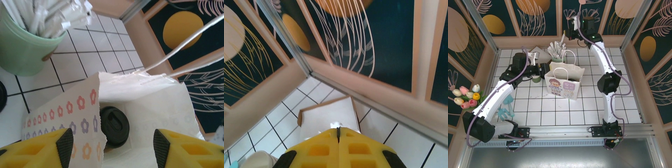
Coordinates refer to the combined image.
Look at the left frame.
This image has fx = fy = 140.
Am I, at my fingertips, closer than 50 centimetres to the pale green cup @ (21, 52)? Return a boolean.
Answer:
true
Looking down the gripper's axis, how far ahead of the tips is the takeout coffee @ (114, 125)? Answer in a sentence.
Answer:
Along where the gripper points, the separation between its tips and the takeout coffee @ (114, 125) is 0.150 metres.
